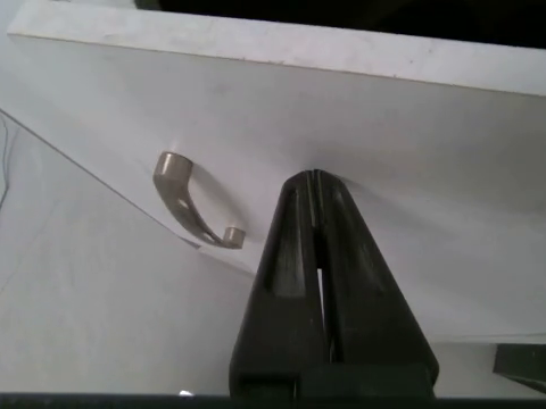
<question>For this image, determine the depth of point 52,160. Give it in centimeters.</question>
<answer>111.0 cm</answer>
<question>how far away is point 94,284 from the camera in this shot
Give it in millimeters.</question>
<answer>944 mm</answer>
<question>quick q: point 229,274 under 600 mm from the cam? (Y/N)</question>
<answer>N</answer>
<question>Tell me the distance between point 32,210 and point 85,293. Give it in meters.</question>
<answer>0.316 m</answer>
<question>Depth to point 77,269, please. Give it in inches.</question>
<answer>38.1 in</answer>
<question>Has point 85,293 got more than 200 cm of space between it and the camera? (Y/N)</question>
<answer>N</answer>
